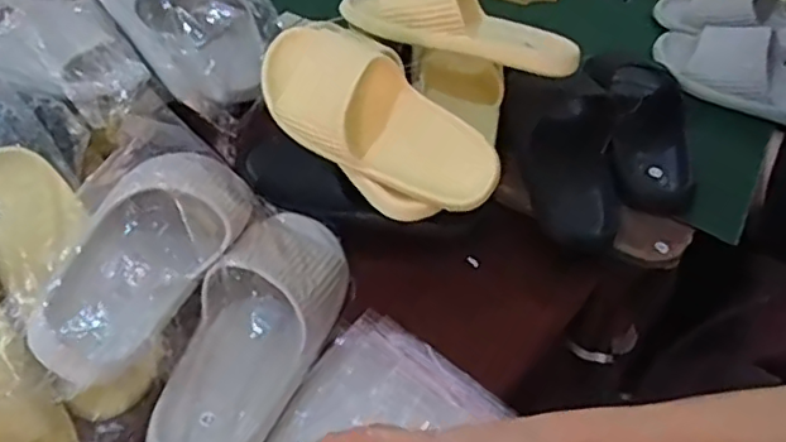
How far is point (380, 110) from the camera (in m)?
0.631
